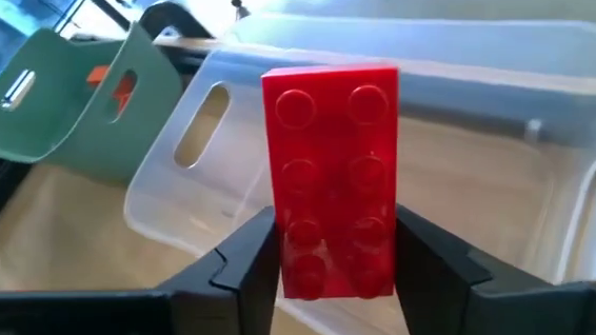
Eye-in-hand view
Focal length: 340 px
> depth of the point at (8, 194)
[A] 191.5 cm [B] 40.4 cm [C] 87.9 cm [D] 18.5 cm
[B] 40.4 cm
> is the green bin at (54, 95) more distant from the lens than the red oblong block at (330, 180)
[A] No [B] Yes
[B] Yes
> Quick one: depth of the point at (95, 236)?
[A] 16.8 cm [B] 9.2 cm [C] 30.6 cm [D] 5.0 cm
[C] 30.6 cm
